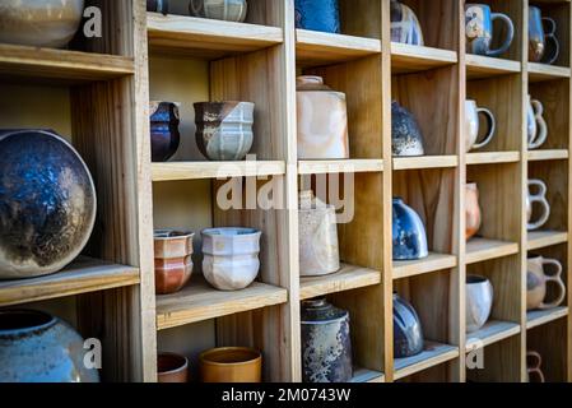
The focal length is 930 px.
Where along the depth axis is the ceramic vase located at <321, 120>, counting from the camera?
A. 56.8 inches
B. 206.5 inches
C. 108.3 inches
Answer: A
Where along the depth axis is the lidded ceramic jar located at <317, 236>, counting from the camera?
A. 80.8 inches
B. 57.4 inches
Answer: B
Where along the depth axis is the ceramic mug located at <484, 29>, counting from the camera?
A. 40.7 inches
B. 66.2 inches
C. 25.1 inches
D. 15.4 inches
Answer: B
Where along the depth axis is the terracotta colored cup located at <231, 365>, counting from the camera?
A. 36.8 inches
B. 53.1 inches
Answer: B
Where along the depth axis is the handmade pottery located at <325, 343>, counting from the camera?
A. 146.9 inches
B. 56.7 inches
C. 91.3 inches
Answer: B
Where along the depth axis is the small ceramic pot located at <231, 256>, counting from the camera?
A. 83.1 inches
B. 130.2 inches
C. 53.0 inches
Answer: C
